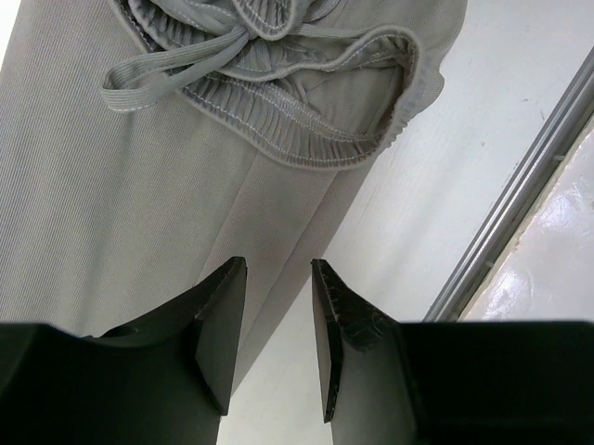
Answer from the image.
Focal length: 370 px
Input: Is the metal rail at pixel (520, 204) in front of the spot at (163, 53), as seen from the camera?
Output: No.
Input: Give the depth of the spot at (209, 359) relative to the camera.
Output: 9.6 centimeters.
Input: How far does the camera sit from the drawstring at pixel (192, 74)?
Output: 16.3 centimeters.
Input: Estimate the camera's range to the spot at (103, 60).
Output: 17.4 centimeters.
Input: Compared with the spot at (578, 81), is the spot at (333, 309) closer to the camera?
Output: Yes.
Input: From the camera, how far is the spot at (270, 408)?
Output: 28.6 centimeters.
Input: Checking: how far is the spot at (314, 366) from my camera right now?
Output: 28.0 centimeters.
